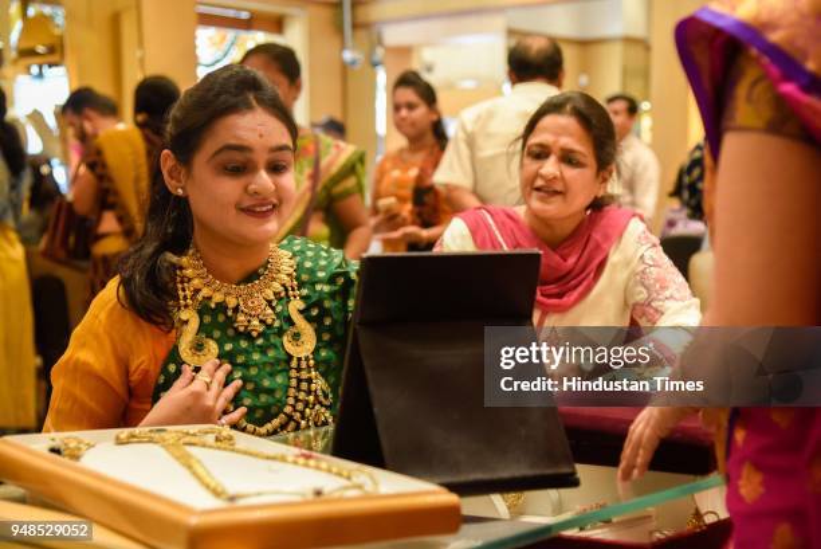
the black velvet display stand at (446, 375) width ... 0.26 meters
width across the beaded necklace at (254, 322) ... 0.16 meters
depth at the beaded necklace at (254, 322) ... 2.36 meters
